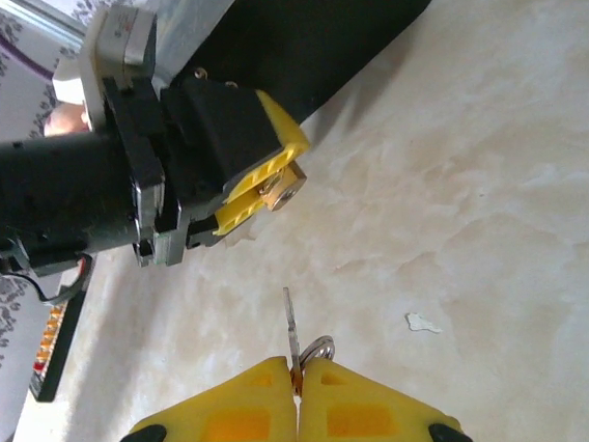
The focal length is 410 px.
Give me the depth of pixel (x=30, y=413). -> ~57 centimetres
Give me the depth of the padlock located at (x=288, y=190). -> ~23 centimetres
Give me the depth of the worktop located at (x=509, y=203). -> ~16 centimetres
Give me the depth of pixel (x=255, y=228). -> ~28 centimetres
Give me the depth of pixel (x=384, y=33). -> ~23 centimetres
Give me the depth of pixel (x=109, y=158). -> ~17 centimetres
